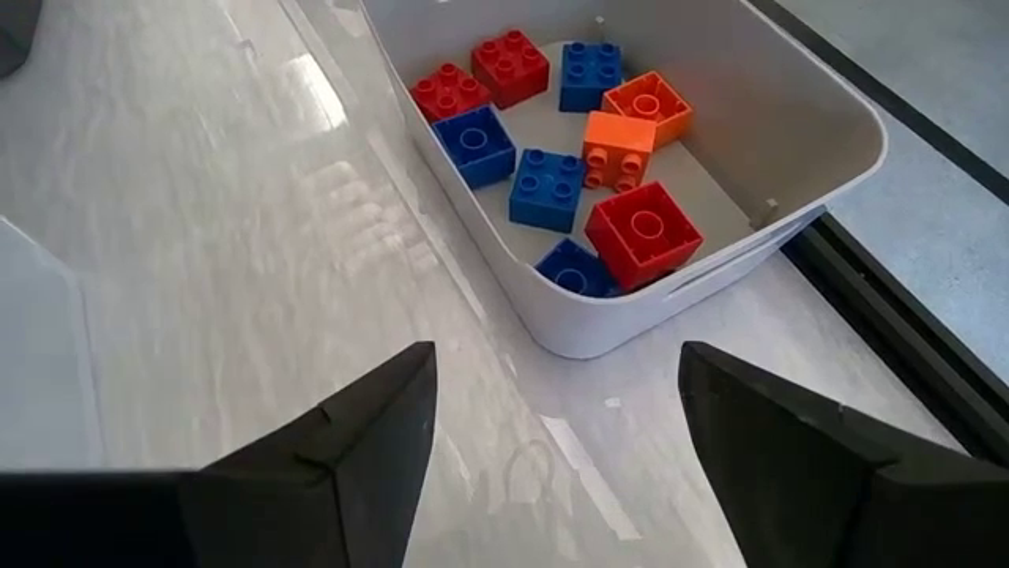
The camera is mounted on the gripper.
To reach the white bin @ (x=782, y=144), the orange block @ (x=618, y=144) would have to move horizontally in the image, toward the right.
The translation of the red block @ (x=642, y=234) that puts it where the orange block @ (x=618, y=144) is, in camera coordinates, is 0.1 in to the left, 1.7 in up and 1.1 in forward.
Vertical direction of the red block @ (x=642, y=234) from the white bin @ (x=782, y=144) in the frame: down
